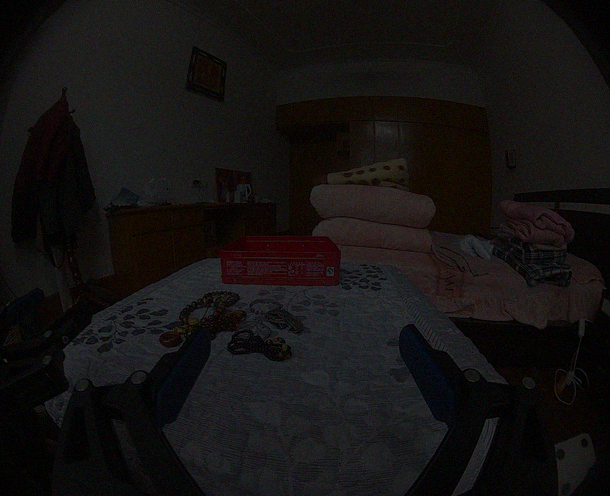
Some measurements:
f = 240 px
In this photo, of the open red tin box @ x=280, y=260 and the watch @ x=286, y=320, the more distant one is the open red tin box.
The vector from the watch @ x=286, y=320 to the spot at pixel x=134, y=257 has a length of 157 centimetres.
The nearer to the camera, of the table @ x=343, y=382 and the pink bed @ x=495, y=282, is the table.
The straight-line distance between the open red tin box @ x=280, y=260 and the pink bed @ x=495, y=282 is 88 centimetres.
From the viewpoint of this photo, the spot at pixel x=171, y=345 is 23 centimetres away.
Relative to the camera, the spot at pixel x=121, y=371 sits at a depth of 17 centimetres.
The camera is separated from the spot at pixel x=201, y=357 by 9 centimetres.
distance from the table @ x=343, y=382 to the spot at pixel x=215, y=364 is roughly 13 centimetres
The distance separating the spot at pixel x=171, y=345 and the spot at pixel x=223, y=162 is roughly 294 centimetres.
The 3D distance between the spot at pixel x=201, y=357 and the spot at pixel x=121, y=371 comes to 18 centimetres.
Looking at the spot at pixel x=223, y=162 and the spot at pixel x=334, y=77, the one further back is the spot at pixel x=334, y=77.
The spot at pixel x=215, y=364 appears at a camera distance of 21 centimetres.
